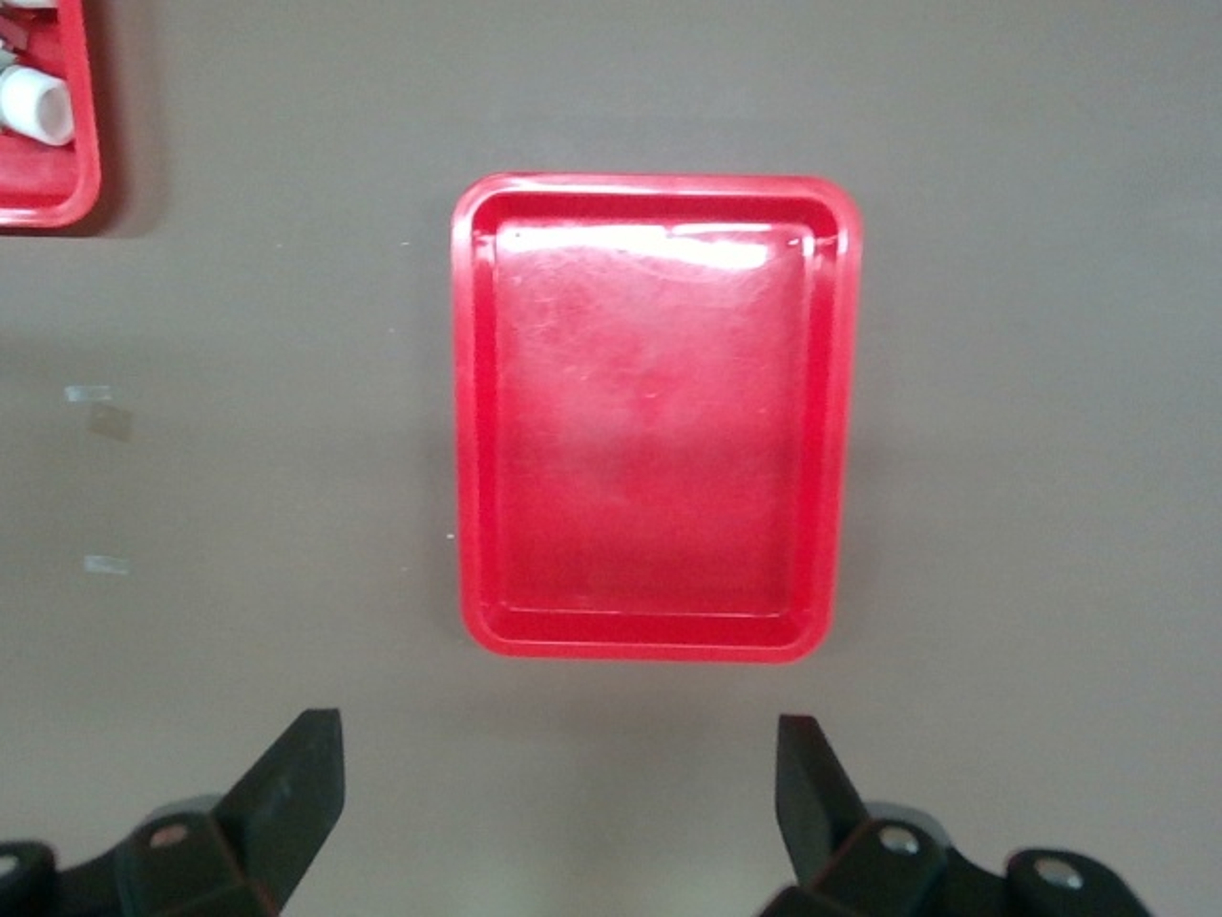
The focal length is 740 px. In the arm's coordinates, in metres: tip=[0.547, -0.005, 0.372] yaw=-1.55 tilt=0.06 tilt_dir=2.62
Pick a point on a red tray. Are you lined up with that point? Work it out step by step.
Red tray: pixel (655, 323)
Going straight down, the gripper lands at: (611, 457)
Offset right in the picture ≈ 0.032 m
Offset up in the picture ≈ 0.094 m
Picture right, in the arm's axes = (cos(yaw), sin(yaw)) = (cos(-1.55), sin(-1.55)) = (0.021, -1.000)
Picture up, in the arm's axes = (-sin(yaw), cos(yaw)) = (1.000, 0.021)
Move = offset right × picture right + offset up × picture up = 0.032 × (0.021, -1.000) + 0.094 × (1.000, 0.021) = (0.095, -0.030) m
Target = tip + move = (0.547, -0.005) + (0.095, -0.030) = (0.642, -0.035) m
Distance to move = √(0.095² + (-0.030)²) = 0.100 m
Lined up (within 0.02 m)? 0.100 ≥ 0.02, so no
